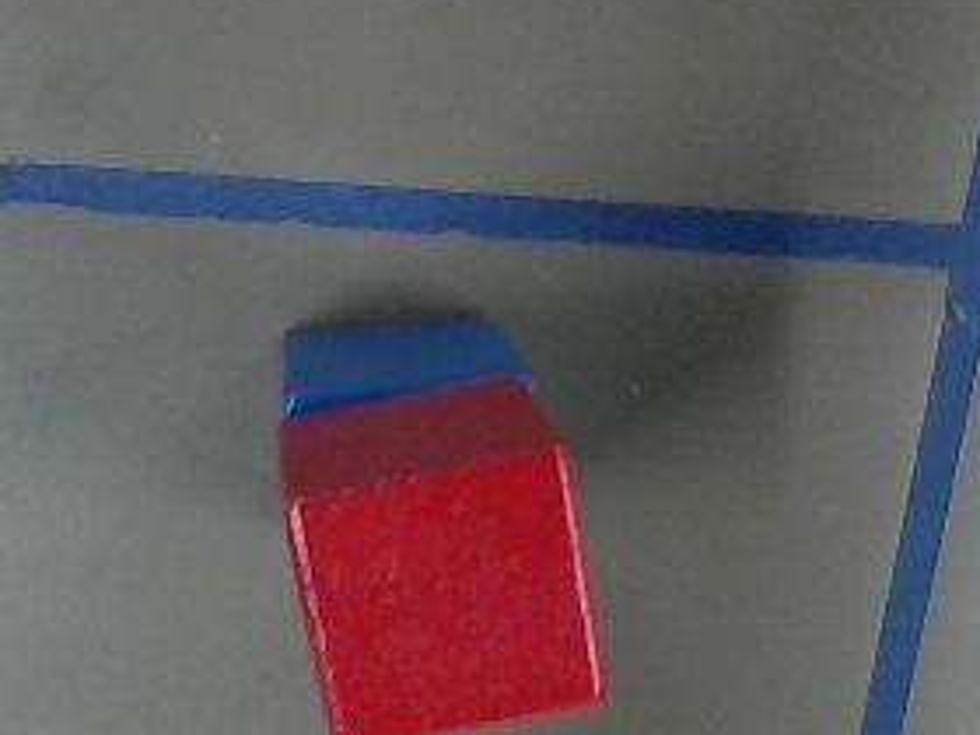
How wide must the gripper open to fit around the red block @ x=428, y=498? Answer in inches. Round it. 2 inches.
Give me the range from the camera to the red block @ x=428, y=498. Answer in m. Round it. 0.28 metres.
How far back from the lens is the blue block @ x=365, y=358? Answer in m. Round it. 0.34 metres.
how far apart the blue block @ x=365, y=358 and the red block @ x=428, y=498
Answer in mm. 66 millimetres.
